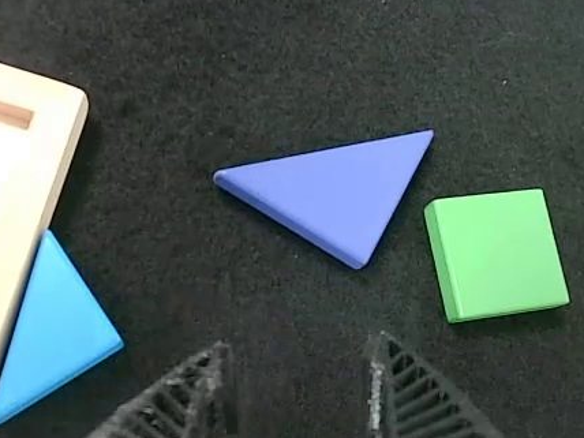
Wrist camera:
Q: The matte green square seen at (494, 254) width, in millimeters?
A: The matte green square seen at (494, 254): about 36 mm.
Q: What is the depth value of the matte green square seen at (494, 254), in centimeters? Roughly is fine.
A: About 18 cm.
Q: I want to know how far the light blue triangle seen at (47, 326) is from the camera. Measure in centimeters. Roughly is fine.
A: Somewhere near 15 cm.
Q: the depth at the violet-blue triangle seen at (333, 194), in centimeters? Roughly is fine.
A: I'd estimate 17 cm.
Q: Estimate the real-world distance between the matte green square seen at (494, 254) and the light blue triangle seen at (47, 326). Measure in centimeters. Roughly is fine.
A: About 12 cm.
